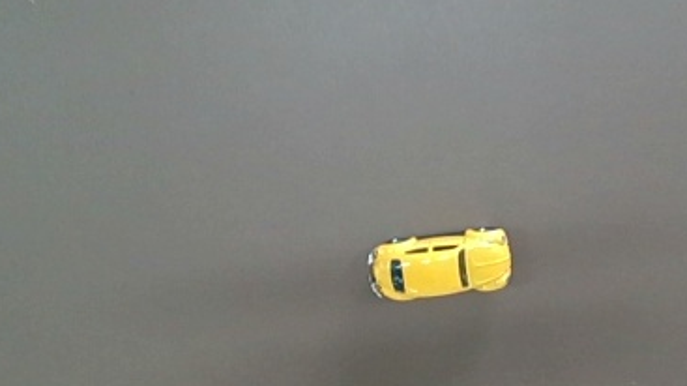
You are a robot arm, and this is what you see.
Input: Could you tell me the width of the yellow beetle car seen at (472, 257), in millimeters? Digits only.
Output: 46
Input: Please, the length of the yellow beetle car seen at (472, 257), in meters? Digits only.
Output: 0.109
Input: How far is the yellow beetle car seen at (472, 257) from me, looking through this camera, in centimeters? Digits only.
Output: 54.9
